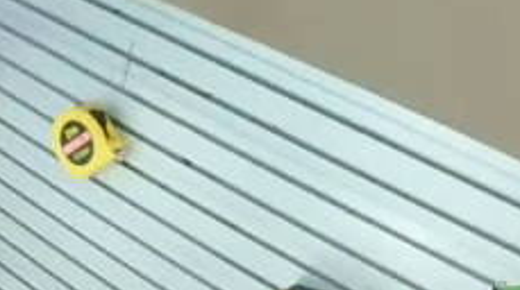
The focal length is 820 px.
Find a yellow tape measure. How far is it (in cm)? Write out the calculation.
Position in the image: (87, 139)
Opposite edges: (67, 111), (103, 168)
Size in pixels = √((103 - 67)² + (168 - 111)²) = 67 px
Physical size ≈ 5.8 cm
Distance = focal length · physical size / size in pixels = 820 · 5.8 / 67 = 71.0 cm
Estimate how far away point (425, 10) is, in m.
0.38
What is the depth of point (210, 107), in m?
0.63
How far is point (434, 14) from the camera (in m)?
0.38
